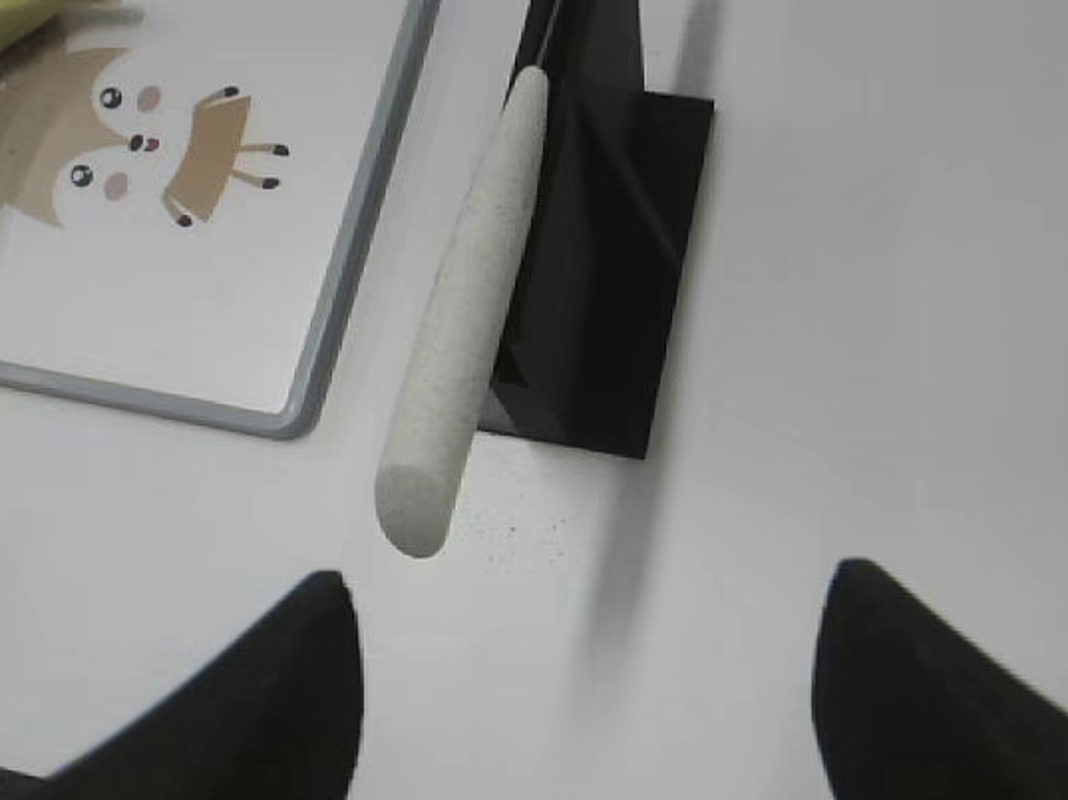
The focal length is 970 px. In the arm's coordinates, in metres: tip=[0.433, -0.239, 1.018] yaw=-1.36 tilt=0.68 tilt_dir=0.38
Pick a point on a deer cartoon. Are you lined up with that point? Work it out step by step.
Deer cartoon: pixel (42, 140)
Where the gripper would land, going straight down: (673, 669)
Gap right in the image ≈ -0.268 m
Gap up in the image ≈ 0.229 m
Image right, in the arm's axes = (cos(yaw), sin(yaw)) = (cos(-1.36), sin(-1.36)) = (0.209, -0.978)
Image up, in the arm's axes = (-sin(yaw), cos(yaw)) = (0.978, 0.209)
Move = gap right * image right + gap up * image up = -0.268 * (0.209, -0.978) + 0.229 * (0.978, 0.209) = (0.168, 0.310) m
New position = tip + move = (0.433, -0.239) + (0.168, 0.310) = (0.601, 0.071) m
Length of the move = sqrt(0.168^2 + 0.310^2) = 0.353 m
Lined up (within 0.02 m)? 0.353 >= 0.02, so no
